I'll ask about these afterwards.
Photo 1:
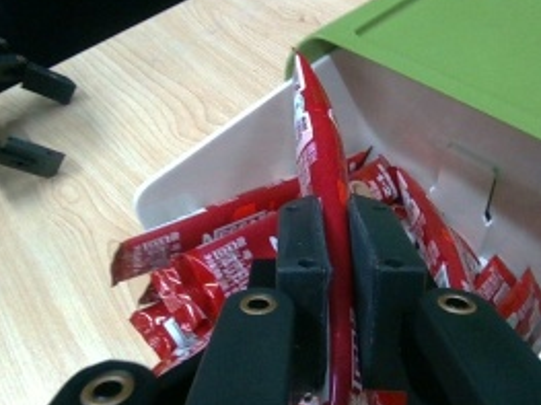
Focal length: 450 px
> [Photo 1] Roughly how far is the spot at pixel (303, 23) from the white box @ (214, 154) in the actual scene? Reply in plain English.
Straight-line distance, the spot at pixel (303, 23) to the white box @ (214, 154): 12.6 inches.
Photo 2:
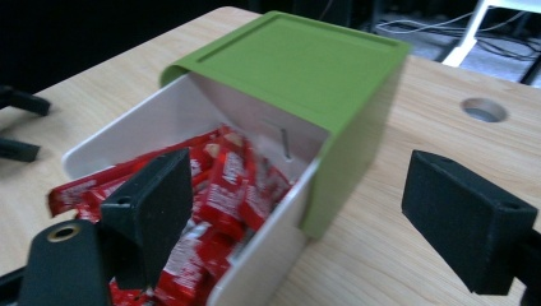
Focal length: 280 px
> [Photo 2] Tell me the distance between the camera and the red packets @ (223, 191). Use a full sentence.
From the lens, the red packets @ (223, 191) are about 6.2 inches away.
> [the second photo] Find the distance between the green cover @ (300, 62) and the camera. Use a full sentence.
The depth of the green cover @ (300, 62) is 8.2 inches.
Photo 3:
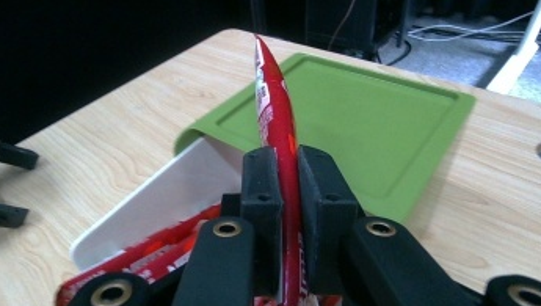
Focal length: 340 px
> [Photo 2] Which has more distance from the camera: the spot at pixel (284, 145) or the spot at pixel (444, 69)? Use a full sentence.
Seen from the camera, of the spot at pixel (444, 69) and the spot at pixel (284, 145) the further one is the spot at pixel (444, 69).
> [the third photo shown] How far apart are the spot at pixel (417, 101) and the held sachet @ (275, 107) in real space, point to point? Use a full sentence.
The vector from the spot at pixel (417, 101) to the held sachet @ (275, 107) has a length of 5.2 inches.
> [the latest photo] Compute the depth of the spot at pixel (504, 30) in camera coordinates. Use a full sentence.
The spot at pixel (504, 30) appears at a camera distance of 72.7 inches.
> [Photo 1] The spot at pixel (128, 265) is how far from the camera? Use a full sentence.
The camera is separated from the spot at pixel (128, 265) by 6.8 inches.
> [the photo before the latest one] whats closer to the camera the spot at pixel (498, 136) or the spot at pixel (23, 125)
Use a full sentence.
Measured from the camera, the closer of the spot at pixel (498, 136) and the spot at pixel (23, 125) is the spot at pixel (498, 136).
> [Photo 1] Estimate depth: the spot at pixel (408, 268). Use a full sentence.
The camera sees the spot at pixel (408, 268) at a depth of 2.9 inches.
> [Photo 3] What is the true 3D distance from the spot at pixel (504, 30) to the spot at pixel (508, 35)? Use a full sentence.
A string stretched from the spot at pixel (504, 30) to the spot at pixel (508, 35) would measure 2.5 inches.
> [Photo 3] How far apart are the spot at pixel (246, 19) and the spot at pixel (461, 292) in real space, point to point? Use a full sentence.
The estimated distance from the spot at pixel (461, 292) to the spot at pixel (246, 19) is 63.9 inches.
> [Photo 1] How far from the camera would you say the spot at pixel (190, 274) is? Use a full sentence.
From the lens, the spot at pixel (190, 274) is about 6.0 inches away.
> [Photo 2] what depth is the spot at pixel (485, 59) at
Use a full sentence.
Seen from the camera, the spot at pixel (485, 59) lies at a depth of 59.2 inches.
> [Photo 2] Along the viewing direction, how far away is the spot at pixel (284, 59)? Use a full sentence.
The depth of the spot at pixel (284, 59) is 8.4 inches.
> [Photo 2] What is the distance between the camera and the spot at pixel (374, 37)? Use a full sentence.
The depth of the spot at pixel (374, 37) is 8.9 inches.
